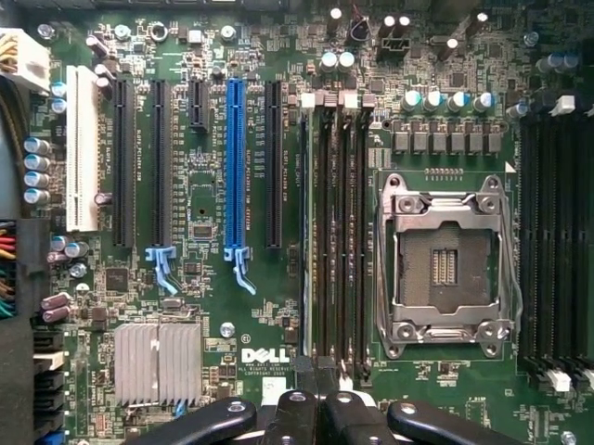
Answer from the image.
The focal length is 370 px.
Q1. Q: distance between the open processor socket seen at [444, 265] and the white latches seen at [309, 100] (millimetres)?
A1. They're about 116mm apart.

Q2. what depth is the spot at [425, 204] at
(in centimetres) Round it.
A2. Looks like 20cm.

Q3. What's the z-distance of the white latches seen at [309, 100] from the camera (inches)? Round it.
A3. The depth is 7in.

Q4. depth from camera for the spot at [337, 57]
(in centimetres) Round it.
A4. 20cm or so.

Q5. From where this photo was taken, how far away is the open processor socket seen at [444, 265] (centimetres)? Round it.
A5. The open processor socket seen at [444, 265] sits about 20cm away.

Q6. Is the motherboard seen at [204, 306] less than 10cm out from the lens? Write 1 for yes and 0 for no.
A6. 0

